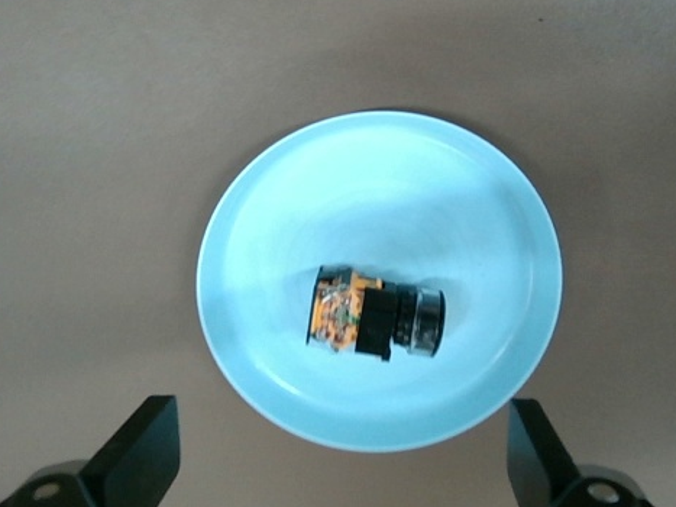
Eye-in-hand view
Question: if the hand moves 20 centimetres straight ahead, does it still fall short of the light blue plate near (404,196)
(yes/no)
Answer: No.

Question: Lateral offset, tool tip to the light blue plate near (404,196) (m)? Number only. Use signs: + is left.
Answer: -0.024

